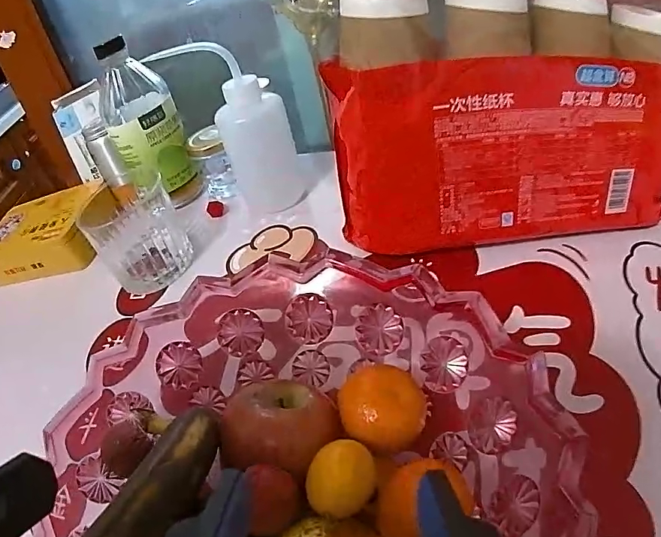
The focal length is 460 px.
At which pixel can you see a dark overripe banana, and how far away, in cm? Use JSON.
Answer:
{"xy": [151, 499], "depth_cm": 15.9}

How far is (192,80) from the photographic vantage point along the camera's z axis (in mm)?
473

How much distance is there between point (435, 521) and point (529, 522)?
0.103 metres

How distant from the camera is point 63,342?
1.209 ft

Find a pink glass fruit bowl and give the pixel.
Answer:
(541,386)

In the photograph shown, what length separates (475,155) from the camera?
0.294 meters

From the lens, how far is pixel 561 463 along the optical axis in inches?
6.36

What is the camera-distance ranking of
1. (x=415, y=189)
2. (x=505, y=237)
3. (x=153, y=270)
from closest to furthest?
1. (x=415, y=189)
2. (x=505, y=237)
3. (x=153, y=270)

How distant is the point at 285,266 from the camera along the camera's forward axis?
0.896 ft

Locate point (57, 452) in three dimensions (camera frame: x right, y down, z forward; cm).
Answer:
(-15.4, 9.5, 20.8)

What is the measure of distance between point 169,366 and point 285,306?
0.080 m

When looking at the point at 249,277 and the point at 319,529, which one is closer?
the point at 319,529

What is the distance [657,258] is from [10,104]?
69.15 inches

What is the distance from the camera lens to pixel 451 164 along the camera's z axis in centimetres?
29.9

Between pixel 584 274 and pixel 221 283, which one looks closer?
pixel 221 283

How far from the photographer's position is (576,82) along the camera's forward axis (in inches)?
10.18

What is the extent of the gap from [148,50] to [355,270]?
0.406 meters

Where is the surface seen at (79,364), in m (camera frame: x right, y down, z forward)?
(-0.215, 0.073, 0.345)

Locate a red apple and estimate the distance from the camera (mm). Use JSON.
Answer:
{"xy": [279, 423], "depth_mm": 208}

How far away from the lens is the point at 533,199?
317 mm

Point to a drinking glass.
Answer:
[140,239]
